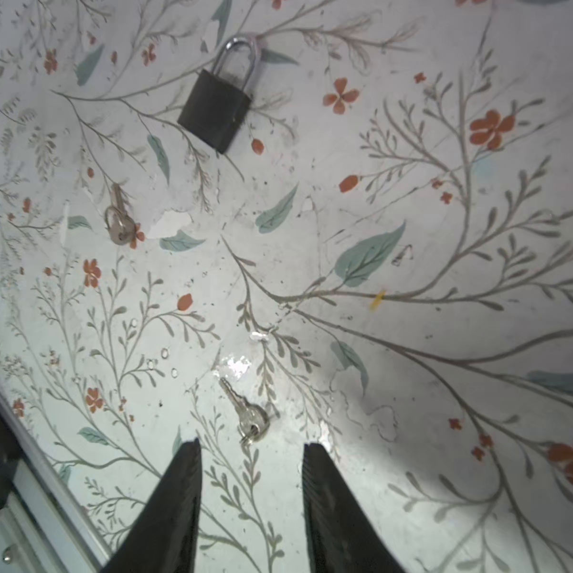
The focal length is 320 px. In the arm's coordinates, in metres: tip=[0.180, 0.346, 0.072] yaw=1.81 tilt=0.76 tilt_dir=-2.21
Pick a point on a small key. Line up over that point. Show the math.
Small key: at (253, 419)
Spot straight below the gripper: (312, 412)
Gap right in the image ≈ -0.028 m
Gap up in the image ≈ -0.006 m
Image right, in the arm's axes = (cos(yaw), sin(yaw)) = (cos(1.81), sin(1.81)) = (-0.237, 0.972)
Image up, in the arm's axes = (-sin(yaw), cos(yaw)) = (-0.972, -0.237)
Move = gap right × image right + gap up × image up = -0.028 × (-0.237, 0.972) + (-0.006) × (-0.972, -0.237) = (0.012, -0.026) m
New position = tip + move = (0.180, 0.346) + (0.012, -0.026) = (0.192, 0.320) m
Distance to move = √(0.012² + (-0.026)²) = 0.029 m
Lined up to begin with (within 0.02 m)? 0.029 ≥ 0.02, so no
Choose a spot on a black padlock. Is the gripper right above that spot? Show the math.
Black padlock: at (218, 102)
Spot straight below the gripper: (312, 412)
Gap right in the image ≈ -0.037 m
Gap up in the image ≈ 0.136 m
Image right, in the arm's axes = (cos(yaw), sin(yaw)) = (cos(1.81), sin(1.81)) = (-0.237, 0.972)
Image up, in the arm's axes = (-sin(yaw), cos(yaw)) = (-0.972, -0.237)
Move = gap right × image right + gap up × image up = -0.037 × (-0.237, 0.972) + 0.136 × (-0.972, -0.237) = (-0.123, -0.068) m
New position = tip + move = (0.180, 0.346) + (-0.123, -0.068) = (0.057, 0.278) m
Distance to move = √((-0.123)² + (-0.068)²) = 0.141 m
Lined up (within 0.02 m)? 0.141 ≥ 0.02, so no
